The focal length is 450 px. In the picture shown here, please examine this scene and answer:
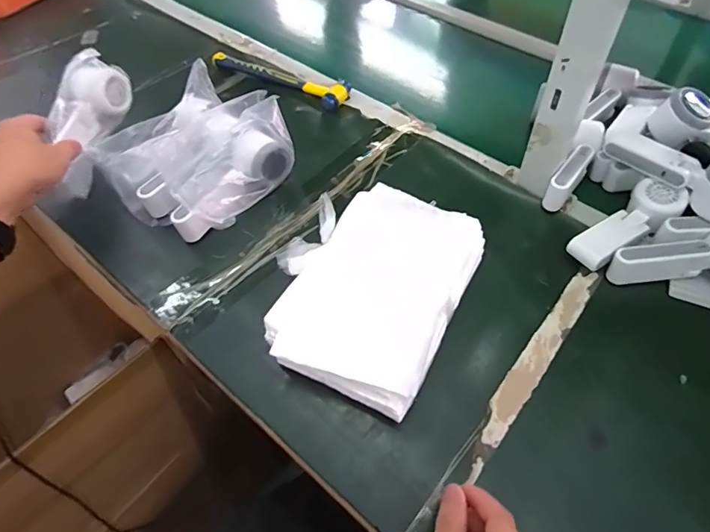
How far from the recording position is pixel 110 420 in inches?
23.29

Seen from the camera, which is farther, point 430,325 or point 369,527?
point 430,325

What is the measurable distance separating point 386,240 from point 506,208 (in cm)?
17.3

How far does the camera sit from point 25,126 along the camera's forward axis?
520 mm

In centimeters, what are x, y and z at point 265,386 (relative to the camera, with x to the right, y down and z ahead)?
(-8.6, 11.8, 45.9)

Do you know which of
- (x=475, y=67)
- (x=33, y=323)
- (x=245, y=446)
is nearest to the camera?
(x=245, y=446)

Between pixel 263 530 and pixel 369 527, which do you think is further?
pixel 263 530

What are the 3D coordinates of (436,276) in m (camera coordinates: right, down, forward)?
(0.085, 0.011, 0.460)

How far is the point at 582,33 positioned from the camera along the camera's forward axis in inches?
15.70

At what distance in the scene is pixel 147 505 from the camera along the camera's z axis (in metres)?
0.70

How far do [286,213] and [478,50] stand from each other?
1.79 meters

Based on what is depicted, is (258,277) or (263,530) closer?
(258,277)

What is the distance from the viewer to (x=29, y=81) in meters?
0.79

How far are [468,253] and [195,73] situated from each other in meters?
0.42

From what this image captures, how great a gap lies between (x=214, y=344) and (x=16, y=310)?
2.235 feet

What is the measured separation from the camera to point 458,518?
0.33 m

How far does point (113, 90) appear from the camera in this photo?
1.995ft

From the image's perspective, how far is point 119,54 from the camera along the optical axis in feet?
2.79

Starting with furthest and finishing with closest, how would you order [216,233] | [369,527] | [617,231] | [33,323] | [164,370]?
[33,323]
[164,370]
[216,233]
[617,231]
[369,527]

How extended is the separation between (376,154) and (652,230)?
354mm

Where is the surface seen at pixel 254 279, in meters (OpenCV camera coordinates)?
(-0.109, 0.014, 0.513)

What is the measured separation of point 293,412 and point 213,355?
10.6 centimetres

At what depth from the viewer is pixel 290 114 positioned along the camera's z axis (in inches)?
27.17
